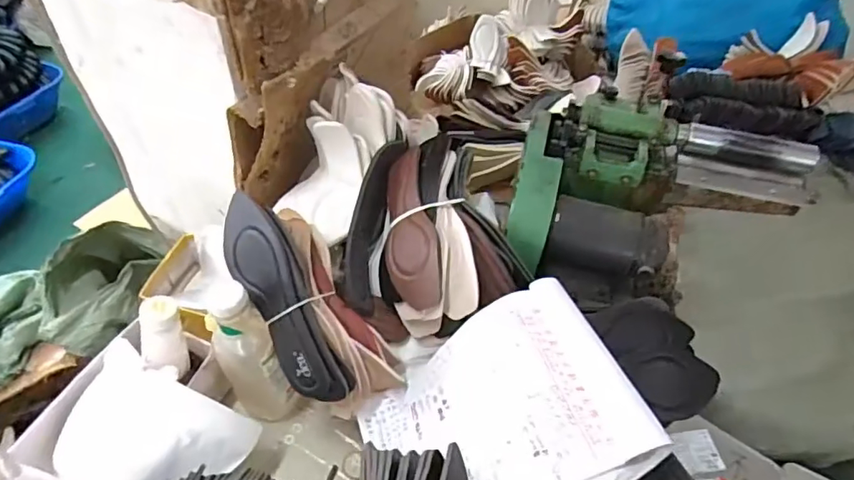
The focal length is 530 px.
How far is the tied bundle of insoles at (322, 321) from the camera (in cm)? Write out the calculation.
Endpoints: (234, 194), (364, 403)
Real span: about 29.1 cm
Span in pixels = sqrt((364 - 234)^2 + (403 - 194)^2) = 246 px
Distance = focal length * real span / span in pixels = 530 * 29.1 / 246 = 62.7 cm
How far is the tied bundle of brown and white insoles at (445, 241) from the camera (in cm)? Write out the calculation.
Endpoints: (374, 157), (457, 328)
Real span: about 26.1 cm
Span in pixels = sqrt((457 - 374)^2 + (328 - 157)^2) = 190 px
Distance = focal length * real span / span in pixels = 530 * 26.1 / 190 = 72.8 cm
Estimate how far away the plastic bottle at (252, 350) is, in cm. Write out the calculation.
Endpoints: (216, 283), (280, 420)
Real span: about 17.9 cm
Span in pixels = sqrt((280 - 216)^2 + (420 - 283)^2) = 151 px
Distance = focal length * real span / span in pixels = 530 * 17.9 / 151 = 62.8 cm
